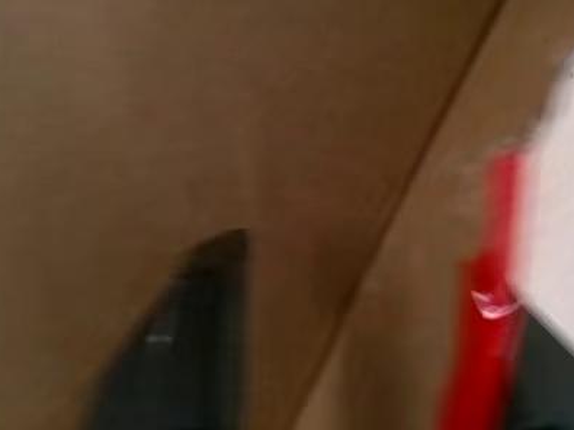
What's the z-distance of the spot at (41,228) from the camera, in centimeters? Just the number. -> 10.0
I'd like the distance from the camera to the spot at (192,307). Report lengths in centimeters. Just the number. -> 7.3
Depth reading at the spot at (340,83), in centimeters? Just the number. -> 11.7
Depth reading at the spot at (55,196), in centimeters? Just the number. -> 10.0
